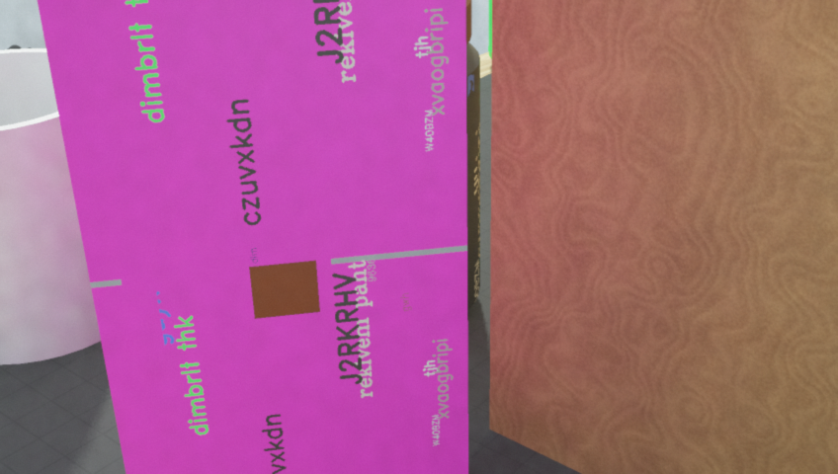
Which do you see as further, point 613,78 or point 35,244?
point 35,244

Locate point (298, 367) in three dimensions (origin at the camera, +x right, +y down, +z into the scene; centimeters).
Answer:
(-2.2, 2.4, 20.9)

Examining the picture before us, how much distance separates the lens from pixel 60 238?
333 millimetres

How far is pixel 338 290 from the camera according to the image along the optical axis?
20.3cm

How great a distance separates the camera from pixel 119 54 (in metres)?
0.177

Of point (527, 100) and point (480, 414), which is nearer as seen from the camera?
point (527, 100)

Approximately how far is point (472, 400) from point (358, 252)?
0.134 metres

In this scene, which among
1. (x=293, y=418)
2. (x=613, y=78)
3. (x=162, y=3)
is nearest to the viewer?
(x=162, y=3)

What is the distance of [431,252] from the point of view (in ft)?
0.664

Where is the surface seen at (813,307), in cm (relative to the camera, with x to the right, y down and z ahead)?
(8.0, 1.4, 23.2)

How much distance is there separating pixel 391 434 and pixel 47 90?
0.695ft

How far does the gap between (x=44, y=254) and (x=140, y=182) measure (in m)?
0.159

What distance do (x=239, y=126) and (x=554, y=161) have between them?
97mm

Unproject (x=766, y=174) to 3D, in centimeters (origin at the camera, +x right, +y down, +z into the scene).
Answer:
(6.9, -1.2, 22.7)

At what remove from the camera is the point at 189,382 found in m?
0.207

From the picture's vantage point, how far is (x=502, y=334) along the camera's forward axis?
0.967 feet

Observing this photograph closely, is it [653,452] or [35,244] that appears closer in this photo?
[653,452]

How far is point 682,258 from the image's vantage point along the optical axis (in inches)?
9.79

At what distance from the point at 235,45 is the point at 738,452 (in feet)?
0.495

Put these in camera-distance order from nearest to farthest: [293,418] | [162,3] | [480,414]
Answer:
[162,3] → [293,418] → [480,414]

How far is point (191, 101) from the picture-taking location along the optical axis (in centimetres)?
18.2

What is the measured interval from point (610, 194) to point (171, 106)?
0.110 meters

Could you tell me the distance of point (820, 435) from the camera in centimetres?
24.3
